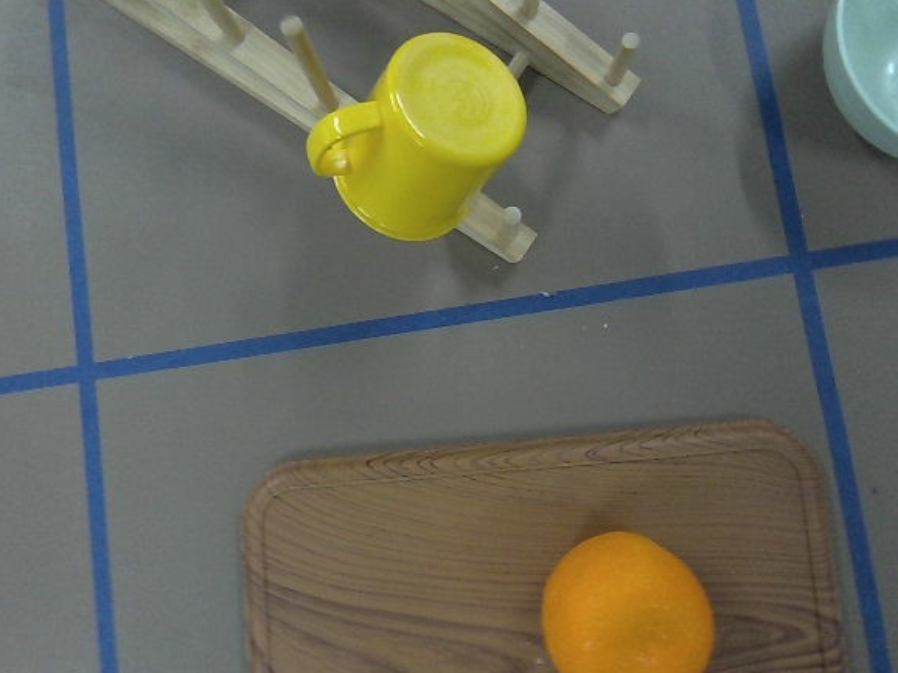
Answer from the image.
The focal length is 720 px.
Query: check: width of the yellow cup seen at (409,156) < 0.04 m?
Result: no
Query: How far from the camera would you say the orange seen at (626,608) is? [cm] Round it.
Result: The orange seen at (626,608) is at a depth of 31 cm.
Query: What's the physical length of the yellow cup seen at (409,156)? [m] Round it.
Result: Measured end to end, the yellow cup seen at (409,156) is approximately 0.09 m.
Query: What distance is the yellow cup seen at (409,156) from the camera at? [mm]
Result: The distance from the camera to the yellow cup seen at (409,156) is 300 mm.
